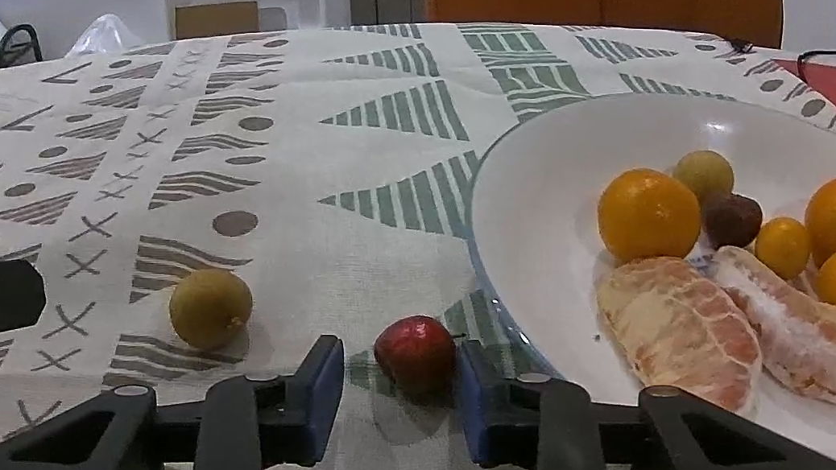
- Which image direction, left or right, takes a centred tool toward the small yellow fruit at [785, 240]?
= right
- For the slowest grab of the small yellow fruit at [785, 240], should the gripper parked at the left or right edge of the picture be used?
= left
